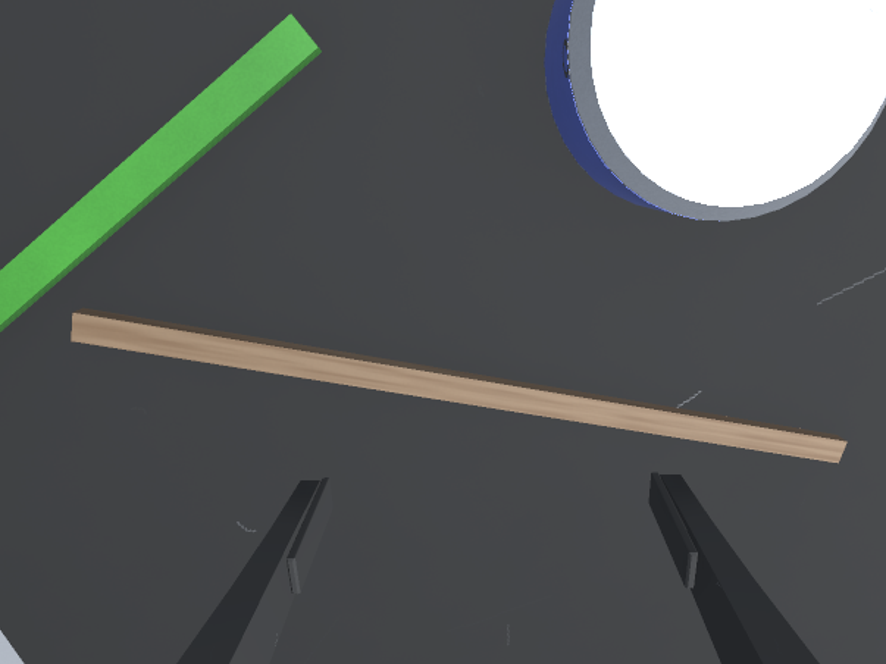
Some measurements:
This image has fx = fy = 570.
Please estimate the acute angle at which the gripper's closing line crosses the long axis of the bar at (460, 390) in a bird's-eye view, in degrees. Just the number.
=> 14
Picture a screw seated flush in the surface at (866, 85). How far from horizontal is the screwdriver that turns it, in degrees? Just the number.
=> 90
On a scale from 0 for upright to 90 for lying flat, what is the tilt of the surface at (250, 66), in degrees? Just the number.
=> 90
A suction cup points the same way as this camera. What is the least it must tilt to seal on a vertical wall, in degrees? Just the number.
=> 72
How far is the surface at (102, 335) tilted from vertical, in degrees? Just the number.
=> 90
